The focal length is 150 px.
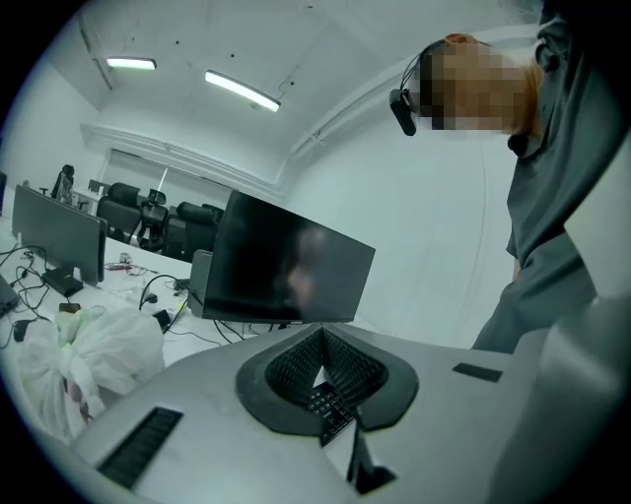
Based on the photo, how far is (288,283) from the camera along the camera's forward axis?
1.510 feet

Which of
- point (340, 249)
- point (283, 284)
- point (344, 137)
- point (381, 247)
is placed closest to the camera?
point (283, 284)

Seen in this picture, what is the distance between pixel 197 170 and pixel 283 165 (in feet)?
6.076

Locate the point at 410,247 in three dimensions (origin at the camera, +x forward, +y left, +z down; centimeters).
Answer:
(87.4, -60.8, -2.6)

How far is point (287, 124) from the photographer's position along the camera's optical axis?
2.344m

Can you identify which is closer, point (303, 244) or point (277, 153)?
point (303, 244)

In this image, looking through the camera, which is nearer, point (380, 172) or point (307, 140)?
point (380, 172)

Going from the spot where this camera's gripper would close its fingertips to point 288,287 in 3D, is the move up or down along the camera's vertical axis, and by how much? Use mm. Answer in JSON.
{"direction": "down", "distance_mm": 64}

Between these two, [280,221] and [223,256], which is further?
[280,221]

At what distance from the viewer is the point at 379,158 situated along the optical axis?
4.320 feet

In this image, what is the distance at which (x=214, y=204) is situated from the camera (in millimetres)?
2850

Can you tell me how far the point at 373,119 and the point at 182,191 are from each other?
3787 mm

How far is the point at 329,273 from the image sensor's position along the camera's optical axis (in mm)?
540

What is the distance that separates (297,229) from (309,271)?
0.473 feet

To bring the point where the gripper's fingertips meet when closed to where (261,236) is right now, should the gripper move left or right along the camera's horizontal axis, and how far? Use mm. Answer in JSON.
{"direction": "left", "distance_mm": 160}

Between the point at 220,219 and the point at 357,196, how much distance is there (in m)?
1.425

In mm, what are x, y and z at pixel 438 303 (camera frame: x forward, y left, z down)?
(647, -652, 282)

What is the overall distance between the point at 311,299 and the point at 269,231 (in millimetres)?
279

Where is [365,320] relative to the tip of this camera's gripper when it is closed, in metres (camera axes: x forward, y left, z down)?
(0.863, -0.334, 0.437)

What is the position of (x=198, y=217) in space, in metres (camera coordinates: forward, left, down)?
(1.198, 1.144, -0.335)

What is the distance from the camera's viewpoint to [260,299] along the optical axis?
42.2 cm

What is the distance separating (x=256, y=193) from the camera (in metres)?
3.086

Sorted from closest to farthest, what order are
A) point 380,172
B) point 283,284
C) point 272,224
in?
point 272,224 < point 283,284 < point 380,172

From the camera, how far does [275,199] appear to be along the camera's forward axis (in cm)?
329.6

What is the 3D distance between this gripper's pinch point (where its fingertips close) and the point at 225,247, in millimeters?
349

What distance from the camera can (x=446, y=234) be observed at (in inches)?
27.65

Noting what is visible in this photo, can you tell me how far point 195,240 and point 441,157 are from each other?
87.66 inches
